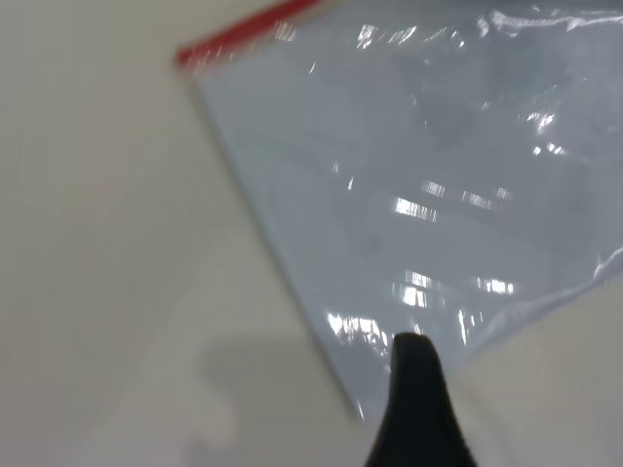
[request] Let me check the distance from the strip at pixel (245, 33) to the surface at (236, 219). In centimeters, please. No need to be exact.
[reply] 12
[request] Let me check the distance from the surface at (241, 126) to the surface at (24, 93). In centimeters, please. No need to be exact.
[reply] 14
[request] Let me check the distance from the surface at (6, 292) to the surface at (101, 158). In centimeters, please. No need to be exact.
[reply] 10
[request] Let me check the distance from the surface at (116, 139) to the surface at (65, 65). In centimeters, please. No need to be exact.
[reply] 6
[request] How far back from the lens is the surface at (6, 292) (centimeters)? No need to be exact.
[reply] 35
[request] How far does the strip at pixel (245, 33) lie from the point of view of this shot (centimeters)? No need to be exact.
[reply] 39
